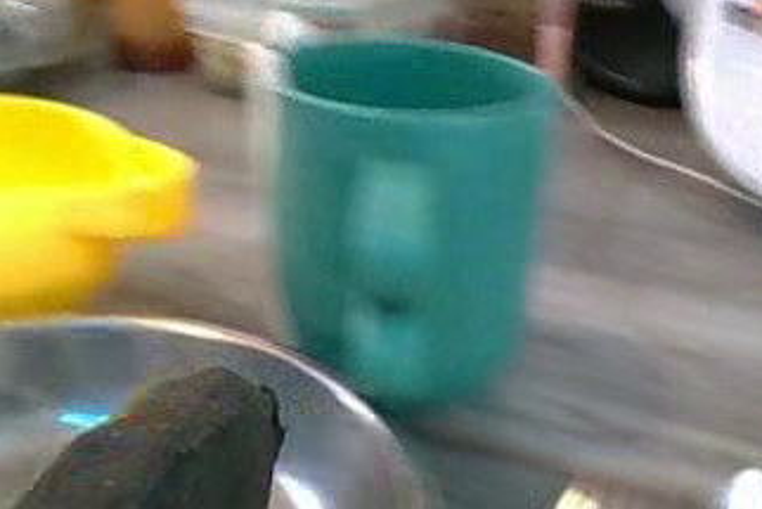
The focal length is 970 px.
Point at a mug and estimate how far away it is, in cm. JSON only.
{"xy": [405, 214], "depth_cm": 22.4}
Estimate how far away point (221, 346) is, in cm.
25.2
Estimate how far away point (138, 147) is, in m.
0.303
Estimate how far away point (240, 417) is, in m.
0.089
